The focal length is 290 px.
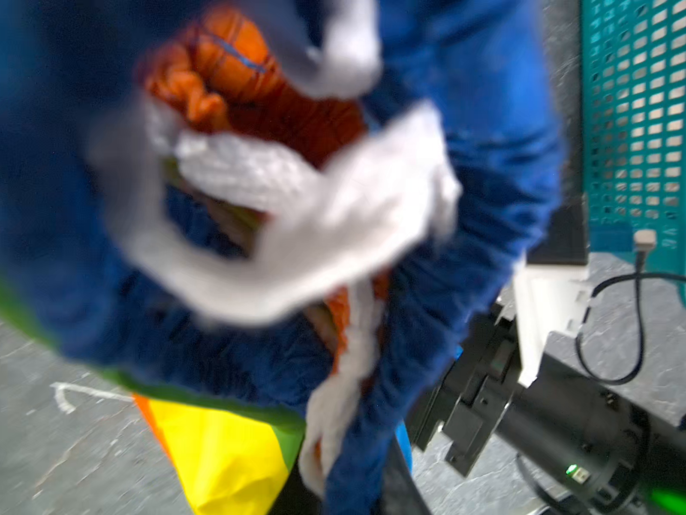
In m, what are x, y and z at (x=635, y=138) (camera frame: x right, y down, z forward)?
(0.247, -0.093, 0.232)

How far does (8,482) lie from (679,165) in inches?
21.51

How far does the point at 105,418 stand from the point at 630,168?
18.75 inches

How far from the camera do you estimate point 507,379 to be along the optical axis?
0.144m

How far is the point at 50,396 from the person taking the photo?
0.225 metres

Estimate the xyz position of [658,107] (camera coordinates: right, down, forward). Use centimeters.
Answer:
(24.4, -10.8, 21.1)

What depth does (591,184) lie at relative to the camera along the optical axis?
28.1cm

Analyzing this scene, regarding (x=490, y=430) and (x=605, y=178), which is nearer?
(x=490, y=430)

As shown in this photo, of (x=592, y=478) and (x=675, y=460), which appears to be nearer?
(x=675, y=460)

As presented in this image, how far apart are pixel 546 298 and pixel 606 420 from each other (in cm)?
6.4

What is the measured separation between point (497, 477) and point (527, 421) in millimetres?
271

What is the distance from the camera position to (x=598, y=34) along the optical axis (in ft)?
0.823

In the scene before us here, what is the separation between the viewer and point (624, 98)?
236mm

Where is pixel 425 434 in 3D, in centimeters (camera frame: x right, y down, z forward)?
(4.3, 8.5, 15.1)

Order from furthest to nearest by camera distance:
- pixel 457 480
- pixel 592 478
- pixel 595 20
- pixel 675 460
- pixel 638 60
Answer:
pixel 457 480, pixel 595 20, pixel 638 60, pixel 592 478, pixel 675 460

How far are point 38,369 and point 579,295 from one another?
13.89 inches

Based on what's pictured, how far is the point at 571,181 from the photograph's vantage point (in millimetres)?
297

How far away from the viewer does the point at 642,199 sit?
23.4 centimetres

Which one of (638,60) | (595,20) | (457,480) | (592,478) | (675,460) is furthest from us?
(457,480)

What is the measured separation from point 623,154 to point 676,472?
24.1cm

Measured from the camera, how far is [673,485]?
0.365ft

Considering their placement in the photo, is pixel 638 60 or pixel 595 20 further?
pixel 595 20

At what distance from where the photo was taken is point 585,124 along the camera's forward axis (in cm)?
27.7
